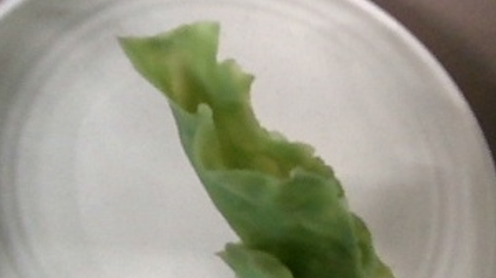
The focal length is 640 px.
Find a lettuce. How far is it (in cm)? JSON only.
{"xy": [310, 270], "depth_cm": 13.0}
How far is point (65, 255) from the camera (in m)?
0.241
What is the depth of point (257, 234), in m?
0.128
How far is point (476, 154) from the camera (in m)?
0.209
